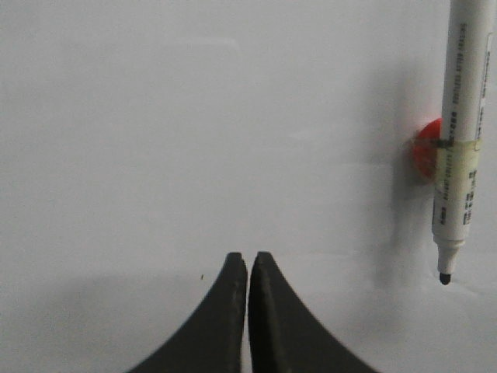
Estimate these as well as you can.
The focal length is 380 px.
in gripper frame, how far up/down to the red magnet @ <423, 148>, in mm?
Up 22 mm.
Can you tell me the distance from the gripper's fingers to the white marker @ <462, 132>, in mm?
Approx. 101 mm.
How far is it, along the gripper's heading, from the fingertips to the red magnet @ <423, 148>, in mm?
Approx. 64 mm.
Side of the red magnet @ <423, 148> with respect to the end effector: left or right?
Right.
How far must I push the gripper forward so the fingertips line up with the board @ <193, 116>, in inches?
Approx. 2.9 in.
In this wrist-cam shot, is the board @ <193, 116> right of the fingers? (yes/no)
No.
